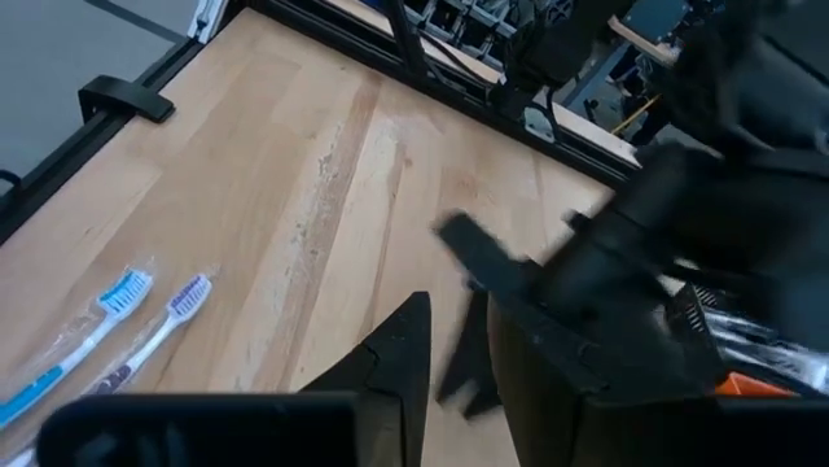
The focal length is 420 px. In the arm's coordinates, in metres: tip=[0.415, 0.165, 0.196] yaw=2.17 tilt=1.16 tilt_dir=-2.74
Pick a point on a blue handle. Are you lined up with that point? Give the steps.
Blue handle: at (39, 388)
Spot straight below the gripper: below the image
Offset right in the image: about -0.138 m
Offset up in the image: about 0.024 m
Image right, in the arm's axes = (cos(yaw), sin(yaw)) = (cos(2.17), sin(2.17)) = (-0.564, 0.826)
Image up, in the arm's axes = (-sin(yaw), cos(yaw)) = (-0.826, -0.564)
Move = offset right * image right + offset up * image up = -0.138 * (-0.564, 0.826) + 0.024 * (-0.826, -0.564) = (0.058, -0.128) m
New position = tip + move = (0.415, 0.165) + (0.058, -0.128) = (0.473, 0.037) m
Distance to move = sqrt(0.058^2 + (-0.128)^2) = 0.141 m
Lined up (within 0.02 m)? 0.141 >= 0.02, so no
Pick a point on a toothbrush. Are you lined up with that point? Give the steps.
Toothbrush: at (119, 300)
Spot straight below the gripper: below the image
Offset right in the image: about -0.125 m
Offset up in the image: about 0.077 m
Image right, in the arm's axes = (cos(yaw), sin(yaw)) = (cos(2.17), sin(2.17)) = (-0.564, 0.826)
Image up, in the arm's axes = (-sin(yaw), cos(yaw)) = (-0.826, -0.564)
Move = offset right * image right + offset up * image up = -0.125 * (-0.564, 0.826) + 0.077 * (-0.826, -0.564) = (0.007, -0.147) m
New position = tip + move = (0.415, 0.165) + (0.007, -0.147) = (0.422, 0.018) m
Distance to move = sqrt(0.007^2 + (-0.147)^2) = 0.147 m
Lined up (within 0.02 m)? 0.147 >= 0.02, so no
